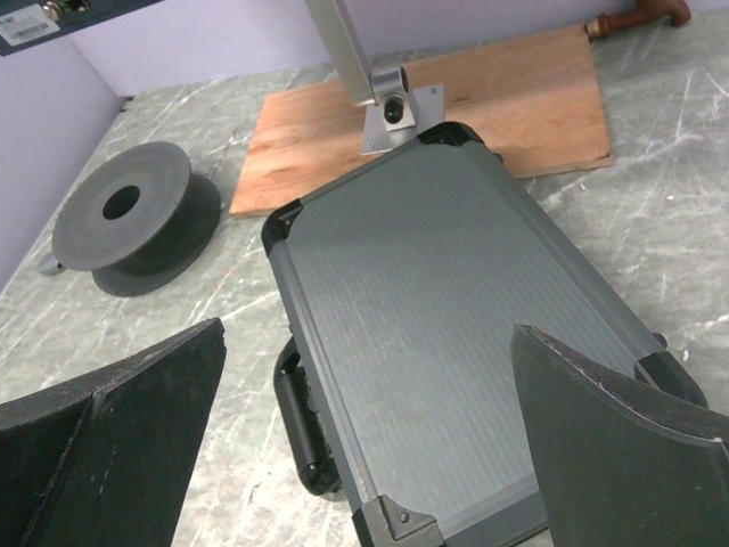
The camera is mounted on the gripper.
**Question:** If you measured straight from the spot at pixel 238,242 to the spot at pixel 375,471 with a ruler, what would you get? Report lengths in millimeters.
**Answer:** 378 mm

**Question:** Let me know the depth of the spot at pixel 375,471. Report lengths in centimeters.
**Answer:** 30.2 cm

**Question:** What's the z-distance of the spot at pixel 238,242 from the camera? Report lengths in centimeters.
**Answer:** 60.6 cm

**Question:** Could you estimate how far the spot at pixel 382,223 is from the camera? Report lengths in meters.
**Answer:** 0.403 m

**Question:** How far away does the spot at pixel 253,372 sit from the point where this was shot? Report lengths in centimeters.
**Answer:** 50.0 cm

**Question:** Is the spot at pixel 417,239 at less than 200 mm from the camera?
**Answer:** No

